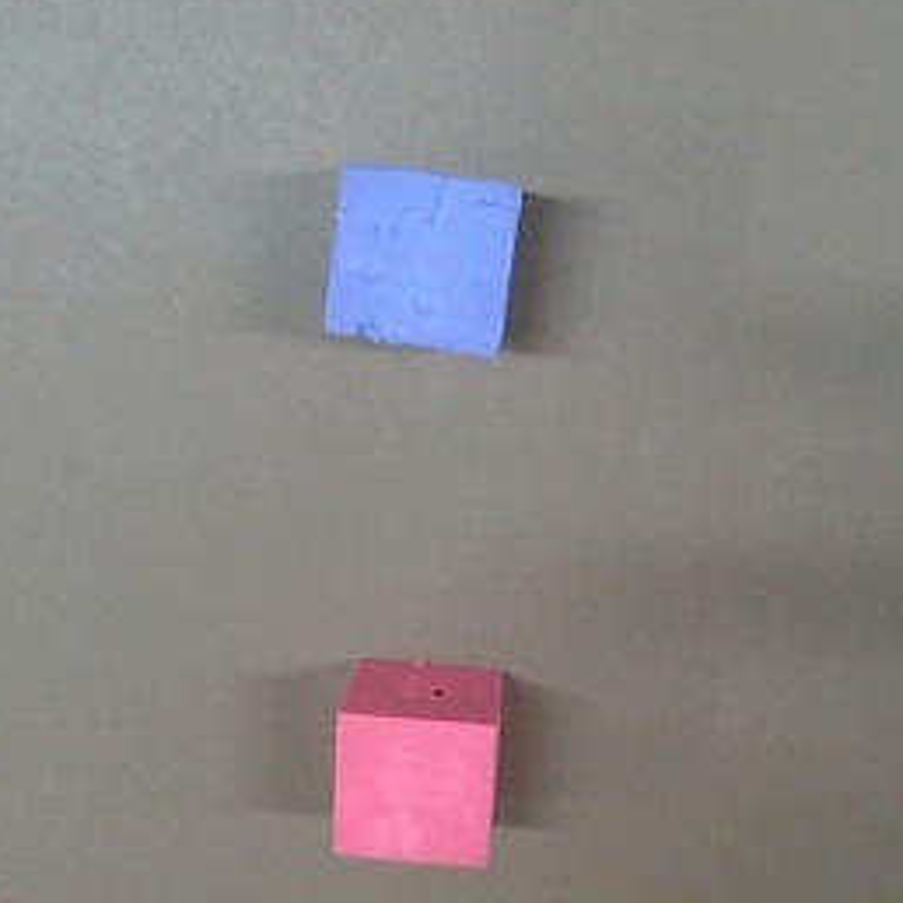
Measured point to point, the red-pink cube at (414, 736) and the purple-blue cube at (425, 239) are 0.182 meters apart.
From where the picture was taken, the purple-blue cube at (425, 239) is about 0.463 meters away.
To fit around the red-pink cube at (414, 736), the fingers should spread 0.059 meters.
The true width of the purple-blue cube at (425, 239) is 0.061 meters.
